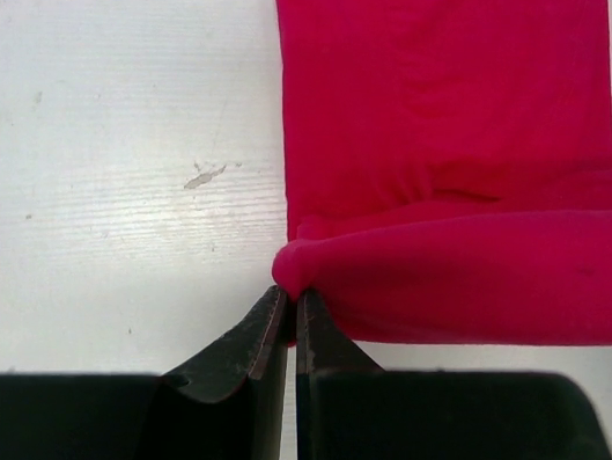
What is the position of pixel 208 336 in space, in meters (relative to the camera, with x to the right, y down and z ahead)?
(-0.061, 0.067, 0.284)

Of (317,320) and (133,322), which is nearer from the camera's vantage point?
(317,320)

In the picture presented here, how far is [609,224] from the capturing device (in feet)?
0.564

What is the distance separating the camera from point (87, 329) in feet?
0.906

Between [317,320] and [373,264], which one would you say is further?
[373,264]

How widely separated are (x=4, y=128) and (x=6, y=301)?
0.349 ft

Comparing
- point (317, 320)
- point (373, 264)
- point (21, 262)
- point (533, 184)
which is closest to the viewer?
point (317, 320)

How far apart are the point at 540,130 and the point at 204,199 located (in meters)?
0.234

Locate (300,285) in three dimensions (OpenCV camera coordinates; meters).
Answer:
(-0.002, 0.018, 0.145)

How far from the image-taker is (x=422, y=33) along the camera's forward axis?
30.6cm

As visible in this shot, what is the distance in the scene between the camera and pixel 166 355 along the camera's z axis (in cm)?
28.0

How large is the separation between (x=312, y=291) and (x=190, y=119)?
0.194 m

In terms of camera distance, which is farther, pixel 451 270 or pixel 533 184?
pixel 533 184

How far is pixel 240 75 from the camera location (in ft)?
0.973

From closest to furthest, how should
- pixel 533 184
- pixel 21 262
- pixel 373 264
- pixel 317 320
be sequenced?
pixel 317 320 < pixel 373 264 < pixel 21 262 < pixel 533 184

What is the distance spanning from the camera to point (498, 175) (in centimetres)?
30.6

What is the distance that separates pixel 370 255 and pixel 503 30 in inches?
9.66

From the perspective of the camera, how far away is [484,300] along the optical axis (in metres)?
0.163

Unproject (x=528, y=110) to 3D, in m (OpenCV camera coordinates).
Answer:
(0.153, -0.082, 0.311)

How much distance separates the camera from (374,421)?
32 mm

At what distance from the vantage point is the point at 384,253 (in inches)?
6.04

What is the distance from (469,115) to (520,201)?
67 millimetres

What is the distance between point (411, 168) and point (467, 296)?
15.1 cm
